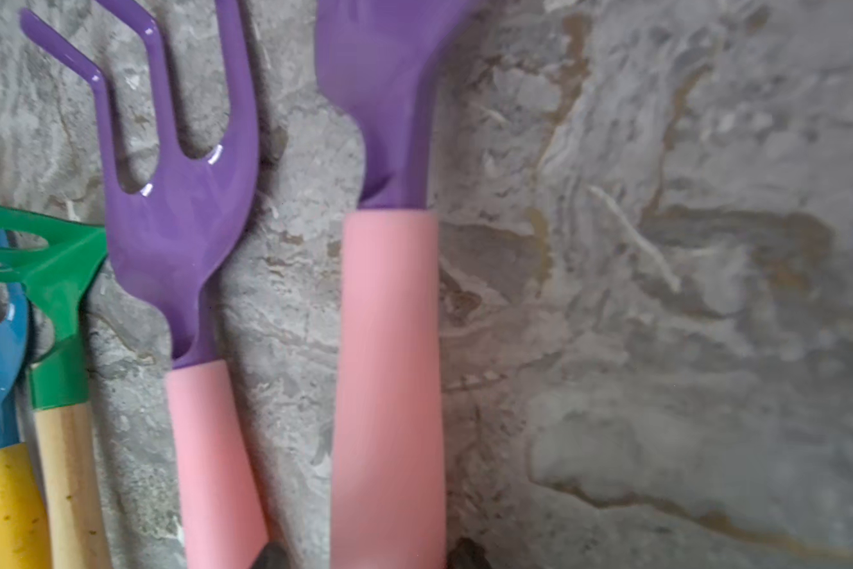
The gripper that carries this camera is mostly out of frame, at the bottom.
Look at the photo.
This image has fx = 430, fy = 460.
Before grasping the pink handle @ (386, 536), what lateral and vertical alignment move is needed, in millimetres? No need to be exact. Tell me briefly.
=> The offset is 2mm to the right and 18mm up.
